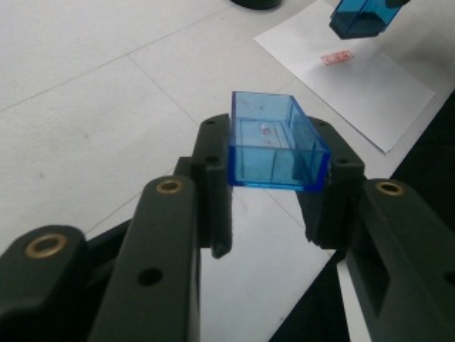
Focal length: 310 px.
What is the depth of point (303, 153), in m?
0.09
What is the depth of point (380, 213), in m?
0.07
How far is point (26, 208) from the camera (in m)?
0.16
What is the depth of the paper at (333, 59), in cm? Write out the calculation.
True span: about 14.7 cm
Edge pixels: (287, 20), (410, 124)
Apparent span = sqrt((410 - 287)^2 + (124 - 20)^2) = 161 px
Depth = focal length * true span / apparent span = 310 * 14.7 / 161 = 28.3 cm
